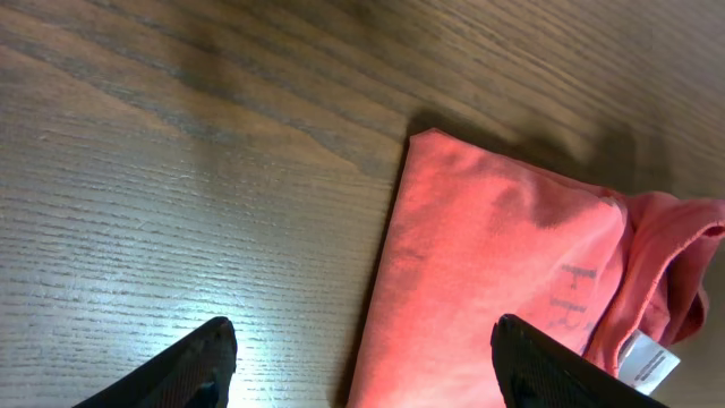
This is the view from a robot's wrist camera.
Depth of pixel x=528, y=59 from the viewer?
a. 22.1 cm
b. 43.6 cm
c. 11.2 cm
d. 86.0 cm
a. 22.1 cm

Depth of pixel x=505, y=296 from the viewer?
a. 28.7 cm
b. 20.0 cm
b. 20.0 cm

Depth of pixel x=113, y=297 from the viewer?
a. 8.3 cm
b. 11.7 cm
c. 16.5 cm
c. 16.5 cm

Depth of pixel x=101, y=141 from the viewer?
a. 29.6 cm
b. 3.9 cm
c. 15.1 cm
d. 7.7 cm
c. 15.1 cm

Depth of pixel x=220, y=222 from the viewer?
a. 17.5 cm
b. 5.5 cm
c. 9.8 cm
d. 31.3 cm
a. 17.5 cm

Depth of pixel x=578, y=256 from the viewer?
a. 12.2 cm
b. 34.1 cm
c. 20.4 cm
c. 20.4 cm

